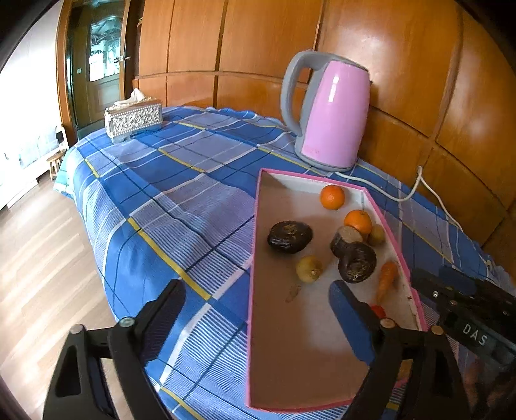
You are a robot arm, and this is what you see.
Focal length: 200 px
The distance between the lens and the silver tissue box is 0.413 m.
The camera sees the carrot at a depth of 0.191 m.
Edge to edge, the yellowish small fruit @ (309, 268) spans 0.027 m.
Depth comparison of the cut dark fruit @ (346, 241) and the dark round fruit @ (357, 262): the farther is the cut dark fruit.
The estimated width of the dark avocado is 0.046 m.
